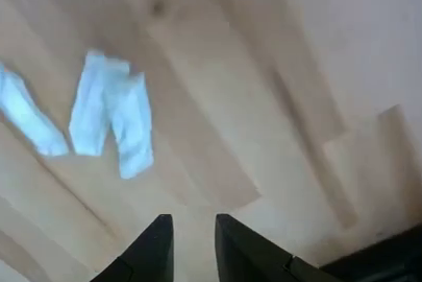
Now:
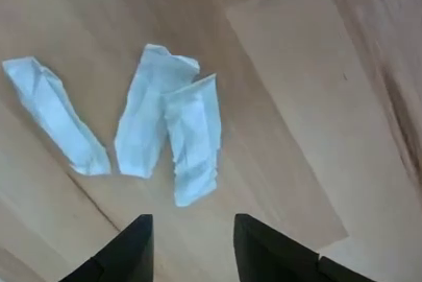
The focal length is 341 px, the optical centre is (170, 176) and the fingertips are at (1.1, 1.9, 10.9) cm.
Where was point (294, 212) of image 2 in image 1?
[215, 180]
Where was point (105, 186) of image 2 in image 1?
[65, 164]
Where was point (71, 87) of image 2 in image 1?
[31, 85]
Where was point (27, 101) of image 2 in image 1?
out of view
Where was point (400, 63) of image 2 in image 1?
[283, 63]
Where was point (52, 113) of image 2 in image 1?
[17, 107]
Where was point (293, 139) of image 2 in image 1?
[208, 121]
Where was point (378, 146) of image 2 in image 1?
[274, 125]
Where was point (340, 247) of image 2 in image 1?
[255, 207]
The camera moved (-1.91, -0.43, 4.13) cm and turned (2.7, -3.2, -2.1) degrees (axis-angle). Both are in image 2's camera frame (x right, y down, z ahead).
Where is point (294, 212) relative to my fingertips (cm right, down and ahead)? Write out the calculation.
Same point in image 1: (215, 180)
Lens distortion: small
Without the rotation = (215, 180) rotated by (-2.7, 3.2, 2.1) degrees = (234, 198)
Disparity in x = 234 − 294 = -60 px
Pixels from centre = 234 − 170 = 64 px
Depth = (focal length × move right − pixels from centre × move ahead) ÷ disparity = (341 × (-1.91) − 64 × 4.13) ÷ (-60) = (-651.31 − 264.32) ÷ (-60) = -915.63 ÷ (-60) = 15.3 cm
Right of the camera = (x − centre x) × depth ÷ focal length = (294 − 170) × 15.3 ÷ 341 = 5.6 cm
Down from the camera = (y − centre y) × depth ÷ focal length = (212 − 176) × 15.3 ÷ 341 = 1.6 cm
Offset = (right, down, depth) − fingertips = (5.6, 1.6, 15.3) − (1.1, 1.9, 10.9) = (4.5, -0.3, 4.4) cm
Between the fingers? no
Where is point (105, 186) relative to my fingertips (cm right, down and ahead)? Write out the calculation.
Same point in image 1: (65, 164)
Lens distortion: small
Without the rotation = (65, 164) rotated by (-2.7, 3.2, 2.1) degrees = (86, 177)
Disparity in x = 86 − 105 = -19 px
Pixels from centre = 86 − 170 = -84 px
Depth = (focal length × move right − pixels from centre × move ahead) ÷ disparity = (341 × (-1.91) − (-84) × 4.13) ÷ (-19) = (-651.31 − (-346.92)) ÷ (-19) = -304.39 ÷ (-19) = 16.0 cm
Right of the camera = (x − centre x) × depth ÷ focal length = (105 − 170) × 16.0 ÷ 341 = -3.0 cm
Down from the camera = (y − centre y) × depth ÷ focal length = (186 − 176) × 16.0 ÷ 341 = 0.5 cm
Offset = (right, down, depth) − fingertips = (-3.0, 0.5, 16.0) − (1.1, 1.9, 10.9) = (-4.1, -1.4, 5.1) cm
Between the fingers? no
